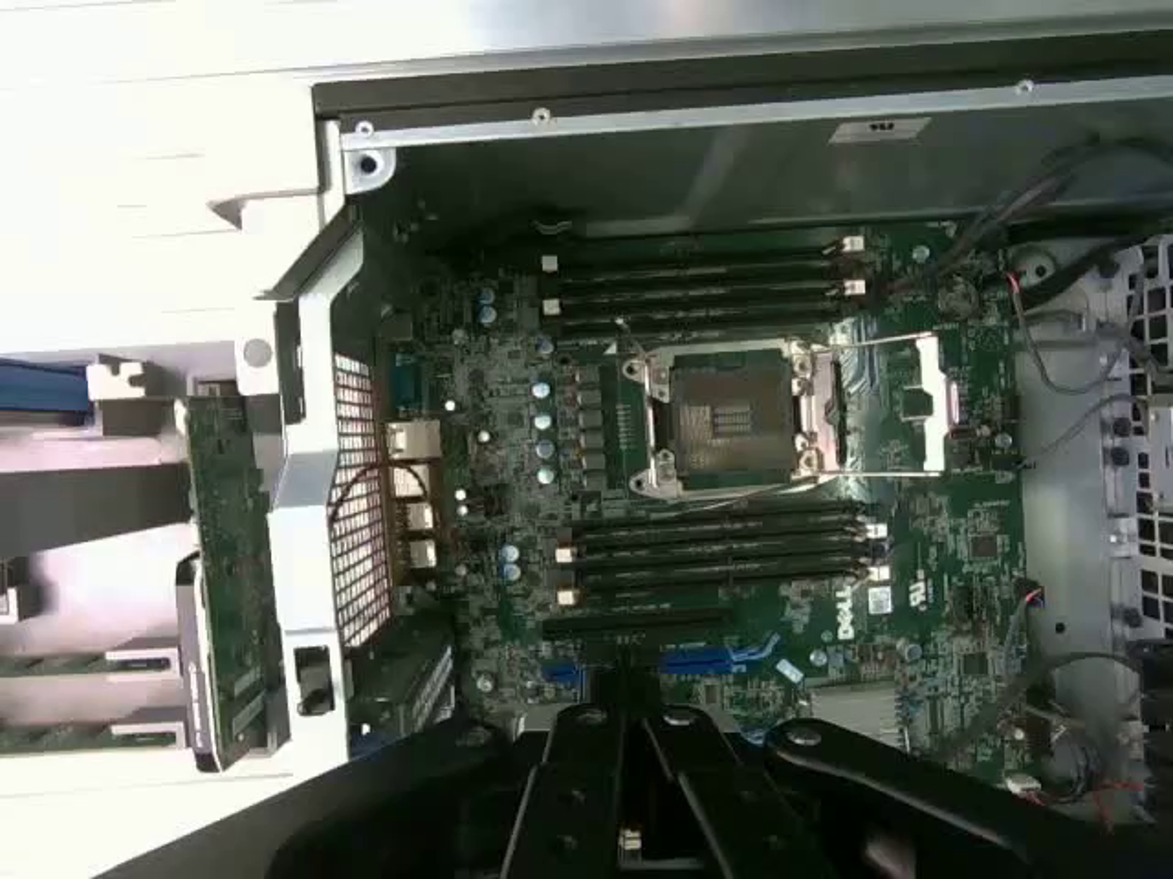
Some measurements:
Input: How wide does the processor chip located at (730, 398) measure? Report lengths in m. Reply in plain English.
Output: The breadth of the processor chip located at (730, 398) is about 0.058 metres.
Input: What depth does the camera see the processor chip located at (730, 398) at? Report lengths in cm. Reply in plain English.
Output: From the lens, the processor chip located at (730, 398) is about 35.1 centimetres away.
